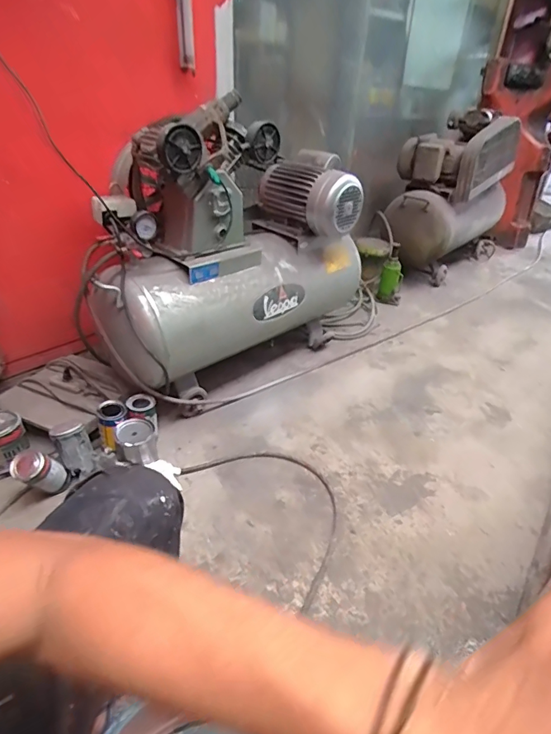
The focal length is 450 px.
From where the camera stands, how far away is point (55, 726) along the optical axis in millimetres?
385

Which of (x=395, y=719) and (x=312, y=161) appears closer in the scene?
(x=395, y=719)

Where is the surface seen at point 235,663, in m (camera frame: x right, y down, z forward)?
(-0.019, 0.142, 0.213)

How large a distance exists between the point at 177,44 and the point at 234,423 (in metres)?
1.006

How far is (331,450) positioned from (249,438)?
0.231 m

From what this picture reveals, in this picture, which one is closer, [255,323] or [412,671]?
[412,671]

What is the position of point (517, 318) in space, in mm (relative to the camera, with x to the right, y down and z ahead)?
(1051, -213, 1941)

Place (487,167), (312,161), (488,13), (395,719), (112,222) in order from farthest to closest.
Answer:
(488,13), (487,167), (312,161), (112,222), (395,719)

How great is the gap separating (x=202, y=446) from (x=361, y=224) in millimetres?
1669

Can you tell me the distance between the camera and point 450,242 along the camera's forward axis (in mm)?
2019

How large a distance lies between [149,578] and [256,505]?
2.804 ft

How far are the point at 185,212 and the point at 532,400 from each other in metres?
1.227

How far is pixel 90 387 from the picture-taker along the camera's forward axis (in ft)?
4.002

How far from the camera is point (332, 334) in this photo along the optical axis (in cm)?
168.0

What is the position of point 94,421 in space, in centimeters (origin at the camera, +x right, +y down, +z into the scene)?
(-46.3, 13.9, 113.9)

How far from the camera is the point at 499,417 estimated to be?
1.385 meters

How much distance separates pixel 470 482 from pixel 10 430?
45.29 inches

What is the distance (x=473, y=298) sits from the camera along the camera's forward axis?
2.115 m

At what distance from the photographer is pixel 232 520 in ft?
3.358

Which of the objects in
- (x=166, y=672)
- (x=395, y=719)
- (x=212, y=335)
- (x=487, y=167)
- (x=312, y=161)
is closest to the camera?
(x=395, y=719)

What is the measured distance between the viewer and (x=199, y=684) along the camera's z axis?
0.212 meters

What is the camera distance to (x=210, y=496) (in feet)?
3.613

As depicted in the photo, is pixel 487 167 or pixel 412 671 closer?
pixel 412 671
